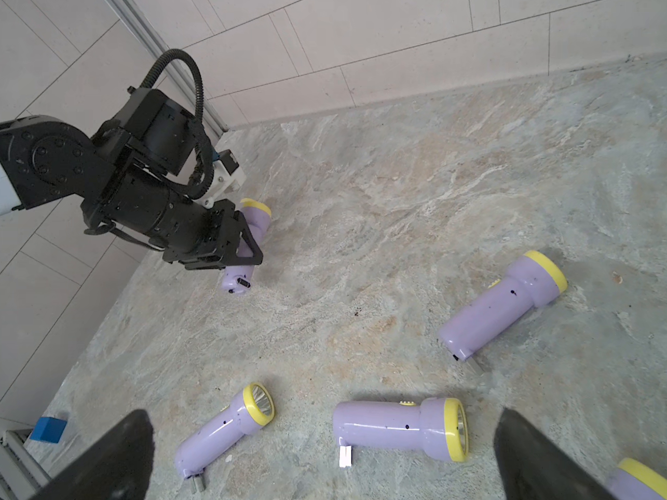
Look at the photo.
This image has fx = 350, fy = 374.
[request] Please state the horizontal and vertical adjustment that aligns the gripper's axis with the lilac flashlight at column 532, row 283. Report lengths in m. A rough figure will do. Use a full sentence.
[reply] The alignment correction needed for the lilac flashlight at column 532, row 283 in the end effector's frame is 0.20 metres to the right and 0.10 metres down.
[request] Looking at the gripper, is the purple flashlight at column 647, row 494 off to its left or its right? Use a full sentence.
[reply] Measured against the claw, the purple flashlight at column 647, row 494 lies right.
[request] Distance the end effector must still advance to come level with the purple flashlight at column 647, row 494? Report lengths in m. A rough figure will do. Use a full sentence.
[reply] The axial distance from the jaws to the purple flashlight at column 647, row 494 is 0.07 metres.
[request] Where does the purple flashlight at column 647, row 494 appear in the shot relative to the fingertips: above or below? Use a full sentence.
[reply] In the shot, the purple flashlight at column 647, row 494 is below the fingertips.
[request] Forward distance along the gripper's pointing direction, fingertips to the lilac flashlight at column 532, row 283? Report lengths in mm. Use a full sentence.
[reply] In the pointing direction, the distance still to close between the jaws and the lilac flashlight at column 532, row 283 is 210 millimetres.
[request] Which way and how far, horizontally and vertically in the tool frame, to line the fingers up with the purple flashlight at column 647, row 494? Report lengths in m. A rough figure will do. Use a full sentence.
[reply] The sideways and vertical offset from the gripper's axis to the purple flashlight at column 647, row 494 is 0.21 metres to the right and 0.16 metres down.
